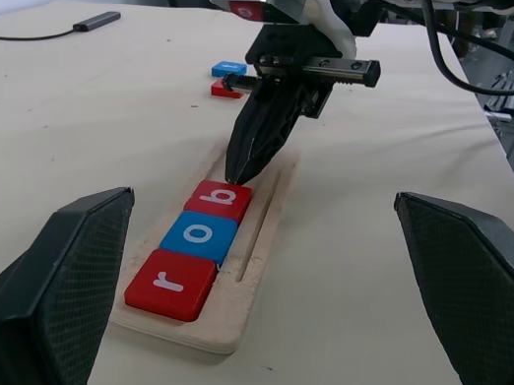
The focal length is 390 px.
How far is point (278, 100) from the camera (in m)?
0.242
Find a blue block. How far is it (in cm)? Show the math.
Location: (202, 235)
Edge pixels: (171, 227), (230, 243)
Apparent size = √((230 − 171)² + (243 − 227)²) = 61 px
Actual size ≈ 3.3 cm
Depth = focal length × actual size ÷ apparent size = 390 × 3.3 ÷ 61 = 21.1 cm
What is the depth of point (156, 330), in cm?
16.4
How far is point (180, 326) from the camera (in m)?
0.164
